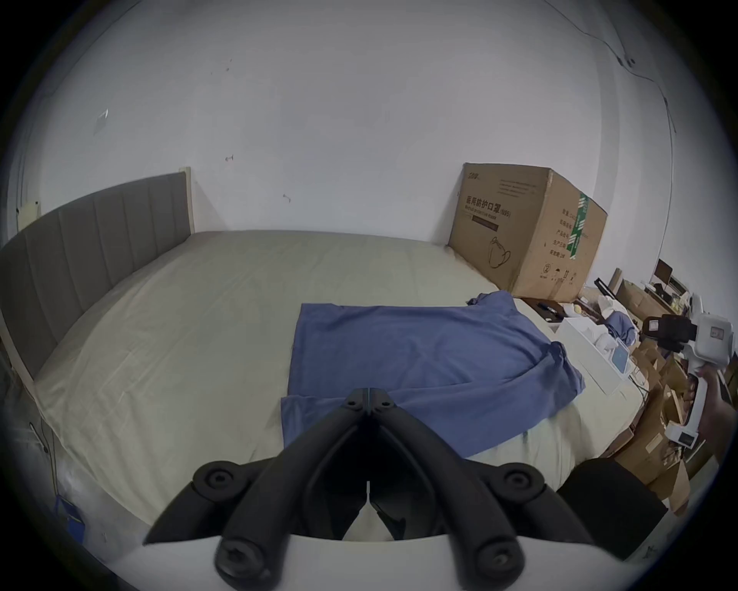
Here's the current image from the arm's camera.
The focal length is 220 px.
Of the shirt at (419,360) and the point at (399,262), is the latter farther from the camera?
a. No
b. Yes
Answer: b
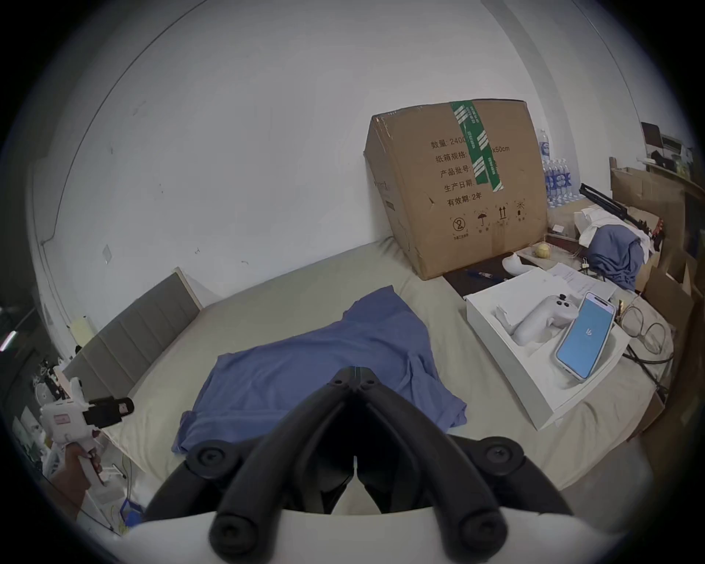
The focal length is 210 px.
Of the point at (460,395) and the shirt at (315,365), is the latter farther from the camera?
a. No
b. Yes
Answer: b
